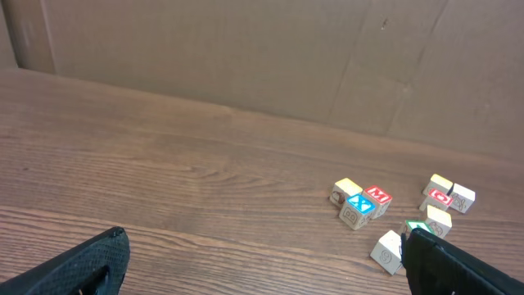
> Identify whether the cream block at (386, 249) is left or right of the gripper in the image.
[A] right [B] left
A
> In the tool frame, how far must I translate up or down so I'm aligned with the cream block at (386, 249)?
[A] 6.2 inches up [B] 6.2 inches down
B
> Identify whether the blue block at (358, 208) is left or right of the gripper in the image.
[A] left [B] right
B
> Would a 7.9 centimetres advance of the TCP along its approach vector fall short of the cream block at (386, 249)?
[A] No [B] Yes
B
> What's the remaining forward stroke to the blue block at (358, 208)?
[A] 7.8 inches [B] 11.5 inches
A
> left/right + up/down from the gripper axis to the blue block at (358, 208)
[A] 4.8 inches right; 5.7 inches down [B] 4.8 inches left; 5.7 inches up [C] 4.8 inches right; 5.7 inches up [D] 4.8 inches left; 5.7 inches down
A
